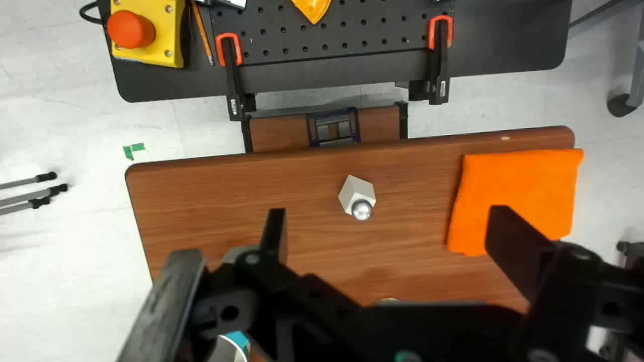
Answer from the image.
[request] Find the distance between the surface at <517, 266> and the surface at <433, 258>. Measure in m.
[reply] Estimated: 0.412 m.
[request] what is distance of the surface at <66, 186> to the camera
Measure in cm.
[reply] I'd estimate 122.5 cm.
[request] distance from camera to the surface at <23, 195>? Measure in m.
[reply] 1.174 m from the camera.
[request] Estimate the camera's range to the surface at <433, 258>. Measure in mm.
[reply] I'd estimate 532 mm.
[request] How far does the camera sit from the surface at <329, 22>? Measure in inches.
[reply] The depth is 18.1 in.
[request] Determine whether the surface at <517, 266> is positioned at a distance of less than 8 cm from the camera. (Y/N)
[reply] N
